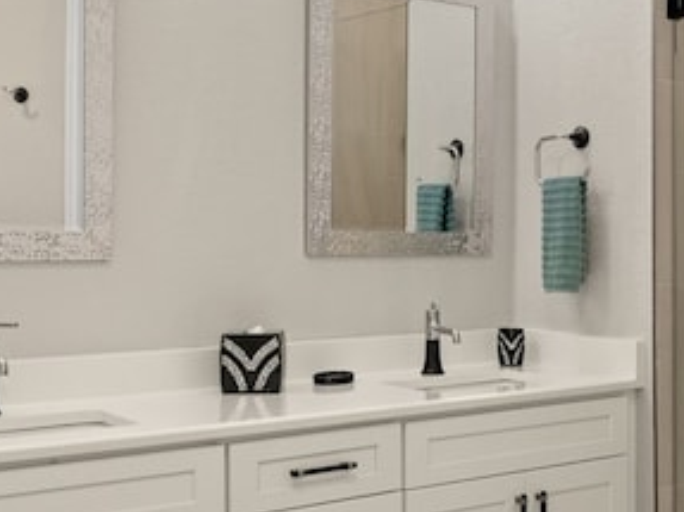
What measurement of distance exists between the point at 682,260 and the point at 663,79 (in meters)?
0.51

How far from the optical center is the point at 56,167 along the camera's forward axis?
9.30 ft

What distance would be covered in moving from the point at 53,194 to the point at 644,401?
1667mm

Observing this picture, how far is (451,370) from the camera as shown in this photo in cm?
344

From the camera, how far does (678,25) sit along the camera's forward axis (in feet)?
10.2

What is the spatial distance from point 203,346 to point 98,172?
0.53m

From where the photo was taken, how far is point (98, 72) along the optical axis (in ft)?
9.40

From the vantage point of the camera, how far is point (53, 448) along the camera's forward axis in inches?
87.1

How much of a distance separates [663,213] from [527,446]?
2.53 feet

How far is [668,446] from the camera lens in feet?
10.2

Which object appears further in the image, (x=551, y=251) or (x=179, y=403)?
(x=551, y=251)

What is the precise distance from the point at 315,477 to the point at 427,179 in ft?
3.95

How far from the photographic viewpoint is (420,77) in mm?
3426

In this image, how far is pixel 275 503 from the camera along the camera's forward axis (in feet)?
8.17

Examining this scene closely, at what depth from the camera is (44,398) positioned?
279 centimetres

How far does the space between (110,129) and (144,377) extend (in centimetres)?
63

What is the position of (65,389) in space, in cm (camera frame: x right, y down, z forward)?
(-66, 32, 282)

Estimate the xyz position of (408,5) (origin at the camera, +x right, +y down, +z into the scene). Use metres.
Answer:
(0.20, -0.75, 3.41)

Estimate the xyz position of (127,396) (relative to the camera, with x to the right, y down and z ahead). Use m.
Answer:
(-0.53, 0.35, 2.89)
